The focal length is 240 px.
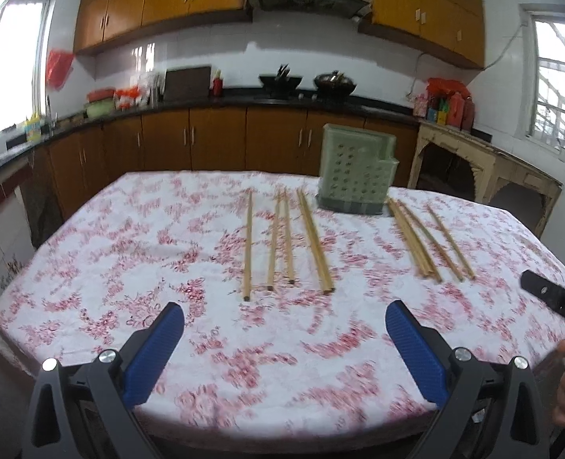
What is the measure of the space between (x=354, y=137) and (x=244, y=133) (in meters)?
1.249

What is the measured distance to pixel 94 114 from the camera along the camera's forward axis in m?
1.484

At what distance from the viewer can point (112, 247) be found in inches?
11.48

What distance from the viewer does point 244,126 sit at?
1436 millimetres

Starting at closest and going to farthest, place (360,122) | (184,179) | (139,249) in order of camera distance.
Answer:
(139,249), (184,179), (360,122)

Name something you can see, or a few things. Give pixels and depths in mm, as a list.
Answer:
- pale green perforated utensil holder (356,168): 384 mm
- worn cream side table (486,164): 765 mm

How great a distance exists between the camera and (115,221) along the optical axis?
352 mm

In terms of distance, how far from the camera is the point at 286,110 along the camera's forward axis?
138.6 cm

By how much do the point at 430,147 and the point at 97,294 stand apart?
1.841 m

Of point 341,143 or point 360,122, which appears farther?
point 360,122

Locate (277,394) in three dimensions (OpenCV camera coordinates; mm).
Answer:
(-5, 130, 160)

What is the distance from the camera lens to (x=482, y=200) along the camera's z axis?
81.2 centimetres

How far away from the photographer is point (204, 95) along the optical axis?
1737 mm

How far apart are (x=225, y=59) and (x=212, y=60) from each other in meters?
0.114

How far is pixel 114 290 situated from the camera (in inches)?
9.02

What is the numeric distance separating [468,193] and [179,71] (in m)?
2.353

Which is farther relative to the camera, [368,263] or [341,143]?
[341,143]

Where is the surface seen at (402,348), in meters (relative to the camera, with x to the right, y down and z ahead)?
(0.053, 0.053, 0.089)
